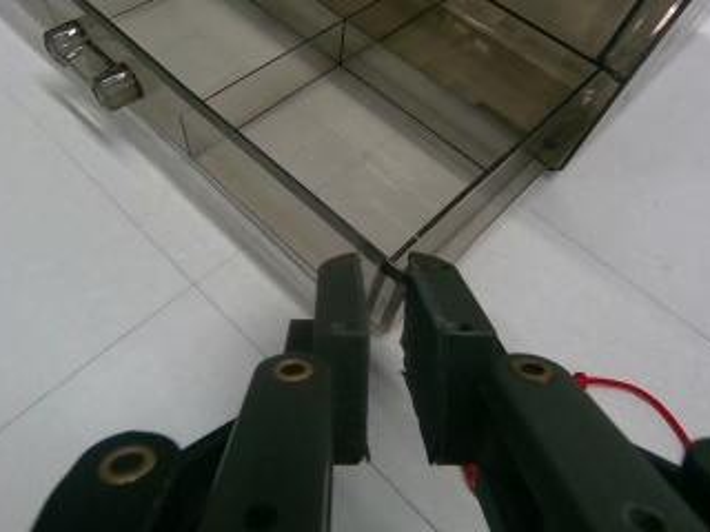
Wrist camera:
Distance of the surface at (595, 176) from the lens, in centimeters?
About 16.5 centimeters

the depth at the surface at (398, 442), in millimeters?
About 112 millimeters

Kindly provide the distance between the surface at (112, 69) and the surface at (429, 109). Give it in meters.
About 0.101 meters

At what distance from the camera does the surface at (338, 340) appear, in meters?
About 0.071 meters

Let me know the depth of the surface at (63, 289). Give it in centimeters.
About 11.9 centimeters

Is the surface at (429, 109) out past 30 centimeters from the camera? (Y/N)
N

